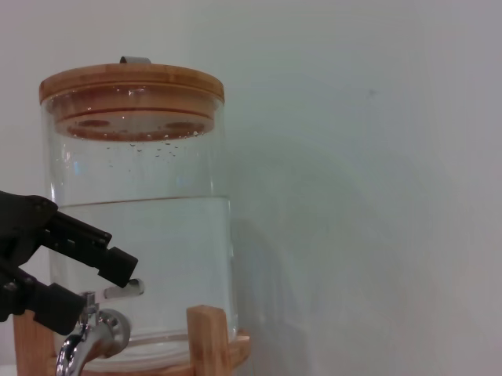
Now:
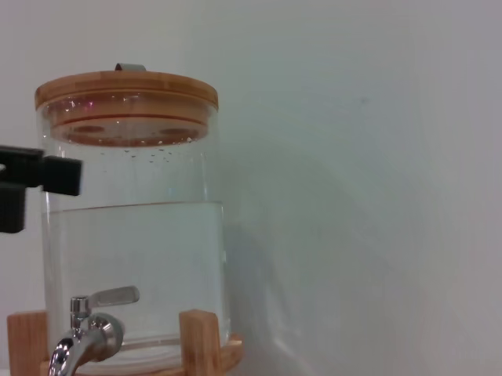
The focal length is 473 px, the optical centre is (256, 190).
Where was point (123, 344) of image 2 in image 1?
[130, 340]
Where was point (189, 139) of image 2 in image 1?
[195, 133]
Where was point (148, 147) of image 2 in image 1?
[154, 141]
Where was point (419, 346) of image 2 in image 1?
[429, 341]
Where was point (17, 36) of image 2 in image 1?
[21, 31]
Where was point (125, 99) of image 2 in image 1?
[130, 92]
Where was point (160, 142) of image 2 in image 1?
[166, 136]
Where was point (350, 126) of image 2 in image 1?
[358, 119]
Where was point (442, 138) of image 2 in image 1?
[453, 130]
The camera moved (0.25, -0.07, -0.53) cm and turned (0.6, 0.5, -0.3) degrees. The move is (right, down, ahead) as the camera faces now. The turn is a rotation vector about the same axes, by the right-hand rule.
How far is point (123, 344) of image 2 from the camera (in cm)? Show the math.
Same point in image 1: (130, 340)
Lens distortion: small
With the camera's turn undone = (130, 340) rotated by (-0.6, -0.5, 0.3) degrees = (124, 345)
Parallax in x = 124 - 123 = 1 px, too small to triangulate
Depth by eye ≈ 35.2 cm
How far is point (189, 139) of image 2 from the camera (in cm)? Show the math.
Same point in image 1: (195, 133)
Lens distortion: small
With the camera's turn undone = (195, 133) rotated by (-0.6, -0.5, 0.3) degrees = (191, 138)
Parallax in x = 191 - 189 = 2 px, too small to triangulate
Depth by eye ≈ 39.0 cm
